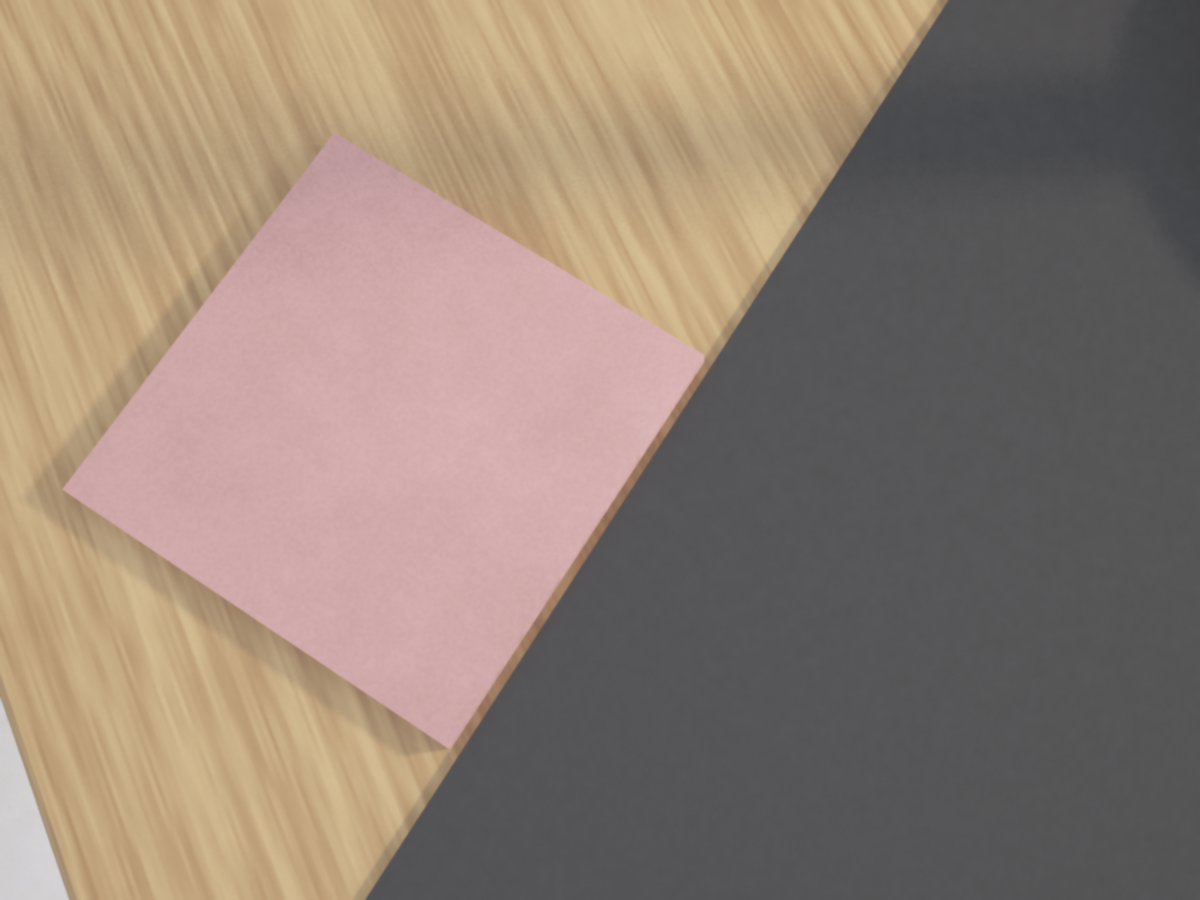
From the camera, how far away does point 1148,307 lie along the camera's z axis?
240mm

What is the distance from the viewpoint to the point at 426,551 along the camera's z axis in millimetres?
226

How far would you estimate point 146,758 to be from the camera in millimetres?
222

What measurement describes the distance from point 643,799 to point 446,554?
0.052 meters

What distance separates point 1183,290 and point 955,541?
0.208ft

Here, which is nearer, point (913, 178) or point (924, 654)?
point (924, 654)

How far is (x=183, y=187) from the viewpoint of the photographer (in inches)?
9.76

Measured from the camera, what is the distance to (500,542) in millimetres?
226

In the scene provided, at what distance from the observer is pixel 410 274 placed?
23.9 centimetres

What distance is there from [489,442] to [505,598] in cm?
2.7

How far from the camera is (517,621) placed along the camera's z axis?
22.3 centimetres

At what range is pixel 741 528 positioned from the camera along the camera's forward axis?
0.230 meters

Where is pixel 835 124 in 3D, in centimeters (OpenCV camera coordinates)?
(4.4, -6.1, 25.1)

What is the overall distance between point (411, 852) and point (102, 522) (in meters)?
0.078

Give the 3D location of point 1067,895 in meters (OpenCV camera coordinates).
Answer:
(0.075, 0.071, 0.214)

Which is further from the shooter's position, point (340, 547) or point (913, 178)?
point (913, 178)
